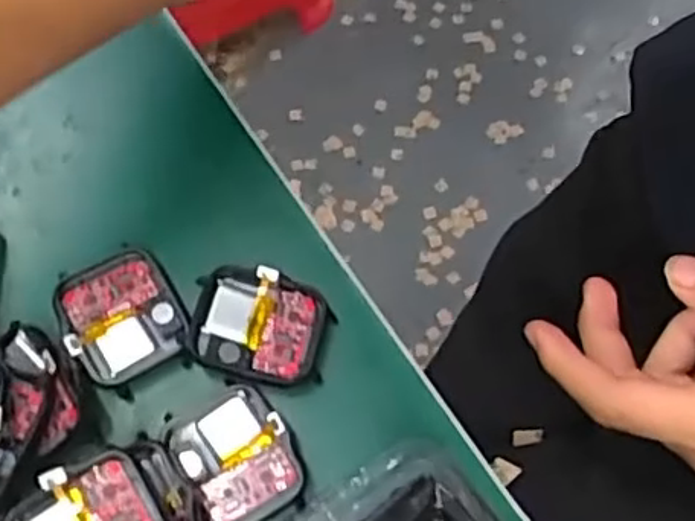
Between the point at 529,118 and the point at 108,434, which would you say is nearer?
the point at 108,434

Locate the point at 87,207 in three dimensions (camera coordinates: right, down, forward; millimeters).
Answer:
(-97, -20, 323)

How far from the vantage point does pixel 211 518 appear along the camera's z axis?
0.27 metres

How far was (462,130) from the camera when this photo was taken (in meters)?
1.13

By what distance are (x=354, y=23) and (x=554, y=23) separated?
28.6 centimetres

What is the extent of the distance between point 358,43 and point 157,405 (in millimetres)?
960

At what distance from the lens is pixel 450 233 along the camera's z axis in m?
1.07

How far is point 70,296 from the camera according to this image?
29.4cm

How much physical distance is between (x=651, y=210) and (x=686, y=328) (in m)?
0.12

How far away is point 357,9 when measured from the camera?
1.20 metres

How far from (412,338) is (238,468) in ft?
2.45

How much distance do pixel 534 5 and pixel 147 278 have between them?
3.403ft

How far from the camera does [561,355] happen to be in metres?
0.32

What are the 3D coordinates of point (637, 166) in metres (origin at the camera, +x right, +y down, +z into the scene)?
(0.159, -0.051, 0.466)

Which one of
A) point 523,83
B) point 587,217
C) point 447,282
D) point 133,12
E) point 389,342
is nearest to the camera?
point 133,12

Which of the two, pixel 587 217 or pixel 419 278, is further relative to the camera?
pixel 419 278

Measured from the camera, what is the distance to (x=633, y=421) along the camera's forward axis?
11.87 inches

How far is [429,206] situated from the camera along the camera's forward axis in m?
1.08

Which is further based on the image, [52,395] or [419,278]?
[419,278]

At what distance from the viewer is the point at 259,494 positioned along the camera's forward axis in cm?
27.3

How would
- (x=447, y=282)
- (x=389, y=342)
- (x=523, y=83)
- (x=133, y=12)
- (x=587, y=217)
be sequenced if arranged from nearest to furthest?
(x=133, y=12)
(x=389, y=342)
(x=587, y=217)
(x=447, y=282)
(x=523, y=83)

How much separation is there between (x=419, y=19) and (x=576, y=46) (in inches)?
8.64

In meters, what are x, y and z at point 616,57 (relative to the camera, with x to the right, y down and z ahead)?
(0.358, -0.271, 1.137)
